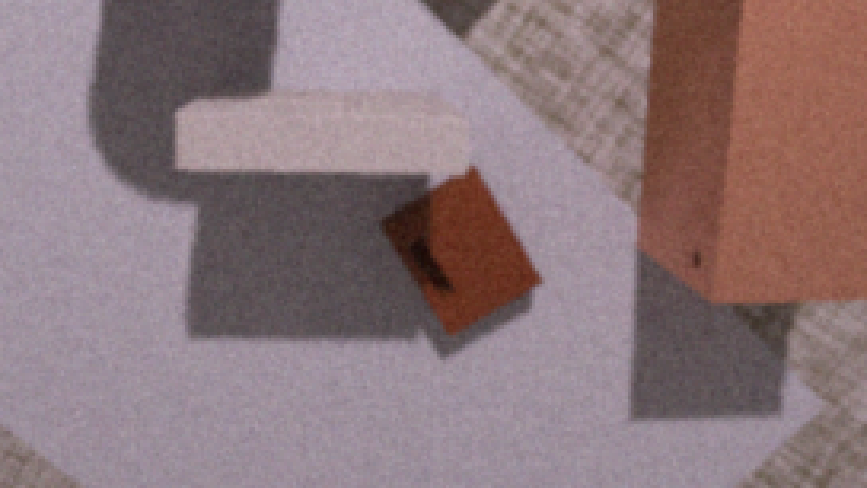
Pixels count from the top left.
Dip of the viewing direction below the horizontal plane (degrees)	73
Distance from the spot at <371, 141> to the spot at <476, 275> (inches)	5
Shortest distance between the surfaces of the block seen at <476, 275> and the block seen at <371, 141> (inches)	1
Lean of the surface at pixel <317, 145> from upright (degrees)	90
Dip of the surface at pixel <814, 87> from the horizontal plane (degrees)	0
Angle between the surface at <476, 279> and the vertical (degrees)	90
